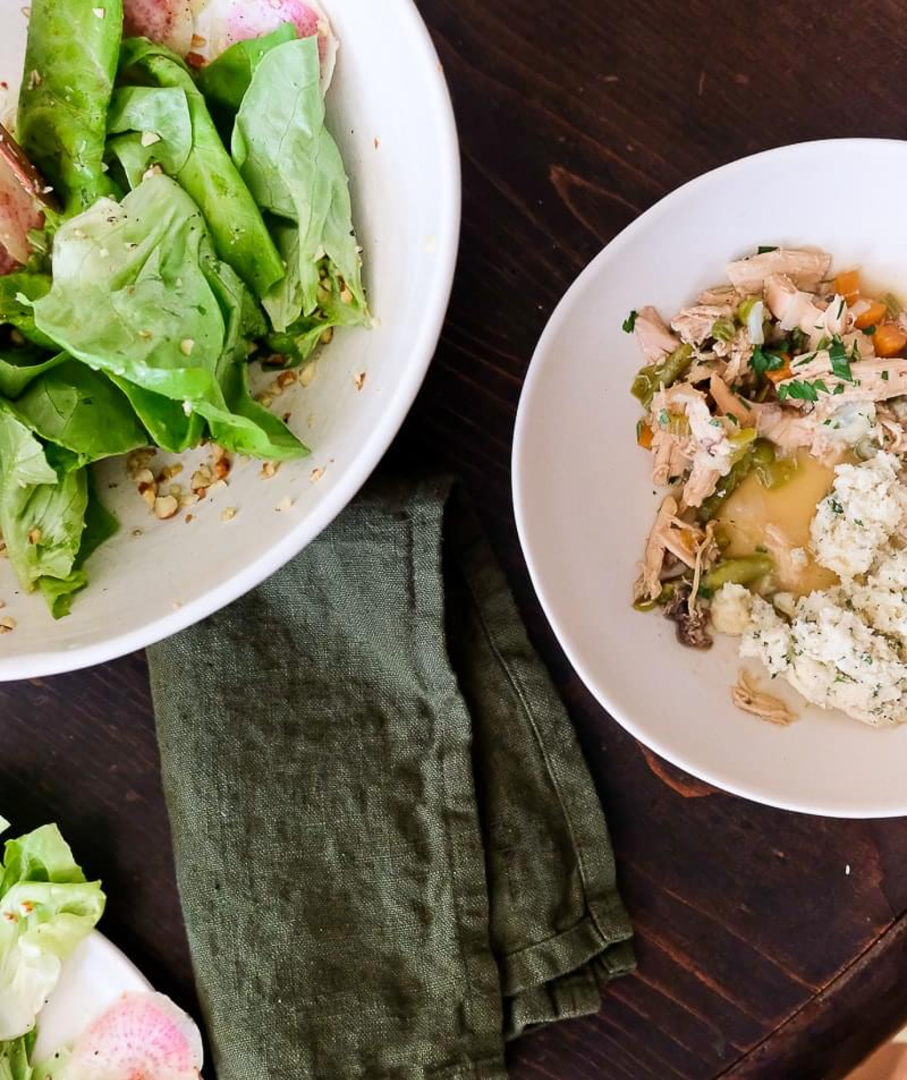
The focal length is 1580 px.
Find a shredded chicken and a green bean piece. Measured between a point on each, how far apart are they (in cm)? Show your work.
Shredded chicken: pixel (780, 265), depth ≈ 56.9 cm
Green bean piece: pixel (738, 572), depth ≈ 58.3 cm
Offset across the image ≈ 11.2 cm
Depth offset = 58.3 - 56.9 = 1.4 cm
Distance = √(offset across the image² + depth offset²) = √(11.2² + 1.4²) = 11.3 cm
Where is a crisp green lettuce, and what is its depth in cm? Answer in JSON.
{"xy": [297, 180], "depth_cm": 51.2}
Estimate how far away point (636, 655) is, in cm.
58.0
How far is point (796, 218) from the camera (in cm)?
57.0
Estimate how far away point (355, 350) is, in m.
0.53
